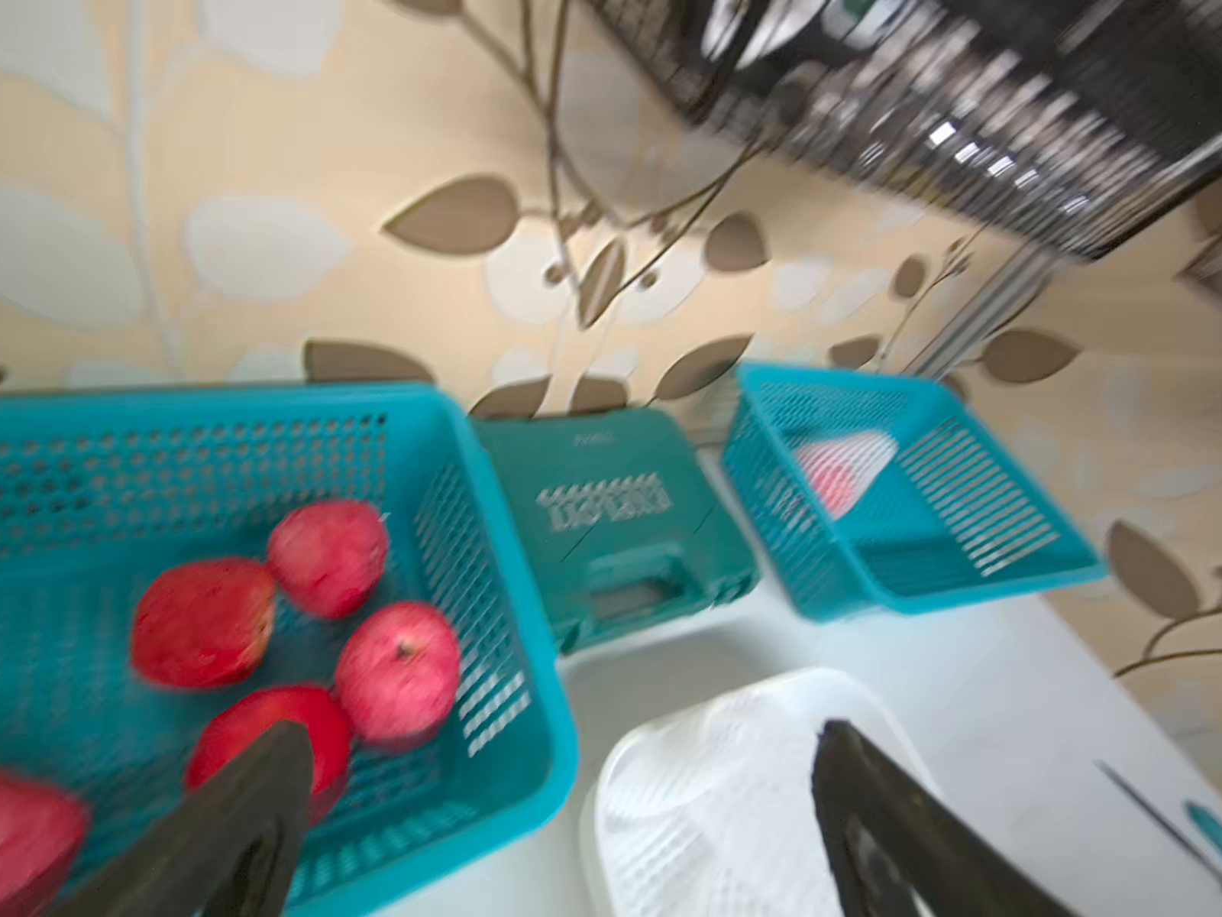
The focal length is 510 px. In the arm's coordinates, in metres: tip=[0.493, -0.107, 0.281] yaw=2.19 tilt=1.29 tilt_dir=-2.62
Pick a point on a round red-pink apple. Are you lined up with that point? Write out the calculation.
Round red-pink apple: at (399, 657)
Where the gripper would land if lowered straight down: (435, 890)
Gap right in the image ≈ -0.033 m
Gap up in the image ≈ 0.096 m
Image right, in the arm's axes = (cos(yaw), sin(yaw)) = (cos(2.19), sin(2.19)) = (-0.580, 0.814)
Image up, in the arm's axes = (-sin(yaw), cos(yaw)) = (-0.814, -0.580)
Move = gap right × image right + gap up × image up = -0.033 × (-0.580, 0.814) + 0.096 × (-0.814, -0.580) = (-0.059, -0.083) m
New position = tip + move = (0.493, -0.107) + (-0.059, -0.083) = (0.434, -0.190) m
Distance to move = √((-0.059)² + (-0.083)²) = 0.102 m
Lined up (within 0.02 m)? 0.102 ≥ 0.02, so no
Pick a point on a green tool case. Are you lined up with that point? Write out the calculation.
Green tool case: at (638, 552)
Where the gripper would land if lowered straight down: (435, 890)
Gap right in the image ≈ 0.128 m
Gap up in the image ≈ 0.204 m
Image right, in the arm's axes = (cos(yaw), sin(yaw)) = (cos(2.19), sin(2.19)) = (-0.580, 0.814)
Image up, in the arm's axes = (-sin(yaw), cos(yaw)) = (-0.814, -0.580)
Move = gap right × image right + gap up × image up = 0.128 × (-0.580, 0.814) + 0.204 × (-0.814, -0.580) = (-0.240, -0.014) m
New position = tip + move = (0.493, -0.107) + (-0.240, -0.014) = (0.253, -0.121) m
Distance to move = √((-0.240)² + (-0.014)²) = 0.240 m
Lined up (within 0.02 m)? 0.240 ≥ 0.02, so no
